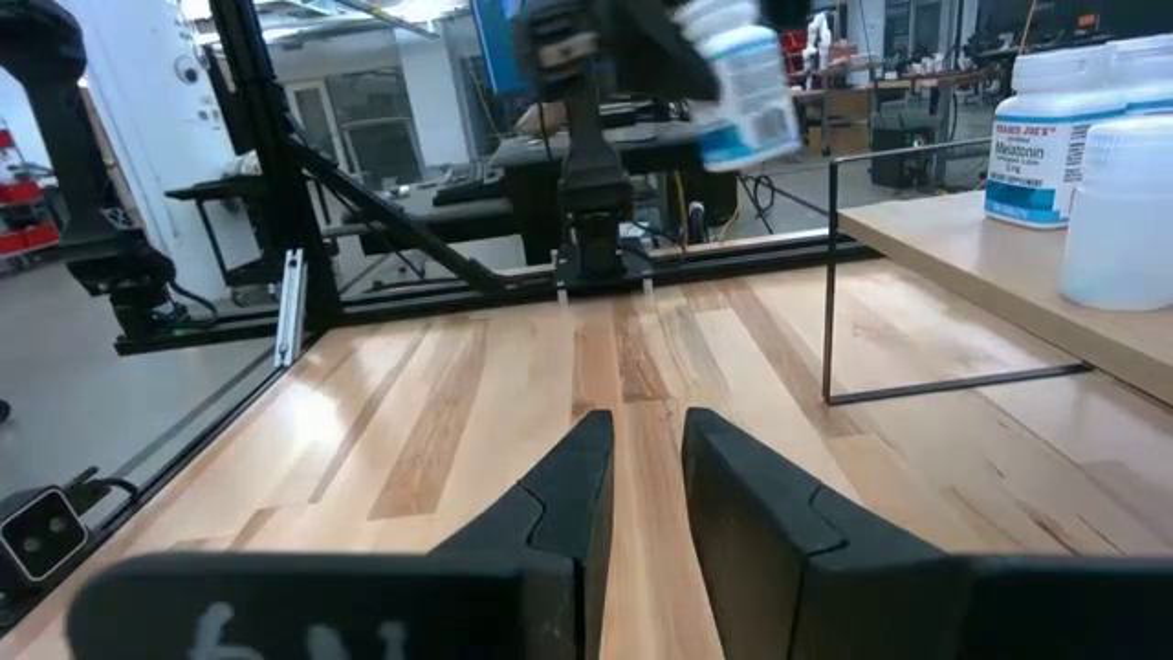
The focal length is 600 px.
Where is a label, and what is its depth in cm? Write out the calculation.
Pixel: (1036, 149)
Edge pixels: (1043, 226), (1056, 119)
Apparent size = sqrt((1056 - 1043)^2 + (226 - 119)^2) = 108 px
Actual size: about 5.2 cm
Depth = focal length * actual size / apparent size = 600 * 5.2 / 108 = 28.9 cm
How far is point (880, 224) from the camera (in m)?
0.344
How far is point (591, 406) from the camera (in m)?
0.493
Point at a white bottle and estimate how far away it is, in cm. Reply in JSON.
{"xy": [1069, 99], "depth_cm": 27.2}
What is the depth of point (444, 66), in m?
3.692
